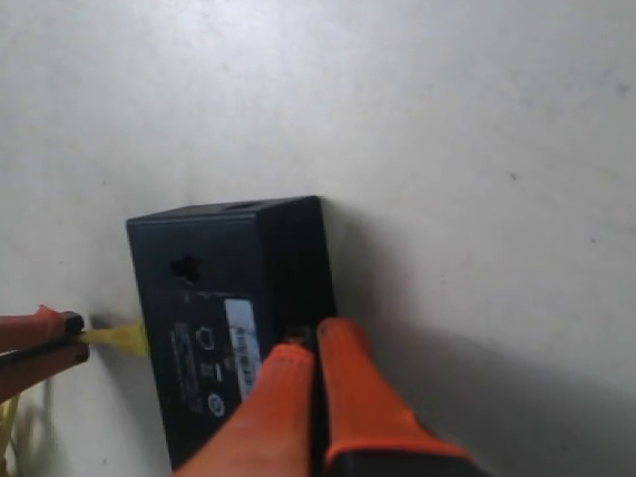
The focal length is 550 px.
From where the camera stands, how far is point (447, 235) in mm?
116

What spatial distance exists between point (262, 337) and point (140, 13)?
0.347 ft

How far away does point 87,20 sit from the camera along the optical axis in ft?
0.579

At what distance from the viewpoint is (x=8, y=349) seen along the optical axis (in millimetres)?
180

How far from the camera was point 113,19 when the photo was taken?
6.63 inches

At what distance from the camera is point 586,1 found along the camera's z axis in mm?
91

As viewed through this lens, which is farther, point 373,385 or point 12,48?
point 12,48

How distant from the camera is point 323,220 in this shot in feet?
0.442

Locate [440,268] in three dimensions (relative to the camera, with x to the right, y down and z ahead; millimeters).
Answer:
(26, 6, 119)

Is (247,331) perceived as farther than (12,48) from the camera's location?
No

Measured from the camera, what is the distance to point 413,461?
0.070 meters

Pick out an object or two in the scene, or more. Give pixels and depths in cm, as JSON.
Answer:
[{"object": "pale label strip", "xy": [244, 337], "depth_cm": 11.8}]

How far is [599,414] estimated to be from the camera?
4.14 inches

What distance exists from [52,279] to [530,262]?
7.69 inches

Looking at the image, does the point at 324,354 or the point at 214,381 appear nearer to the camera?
the point at 324,354

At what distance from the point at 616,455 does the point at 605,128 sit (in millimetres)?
60

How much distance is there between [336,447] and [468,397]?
0.180 feet

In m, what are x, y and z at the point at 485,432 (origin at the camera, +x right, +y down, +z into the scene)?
(0.036, 0.042, 0.121)
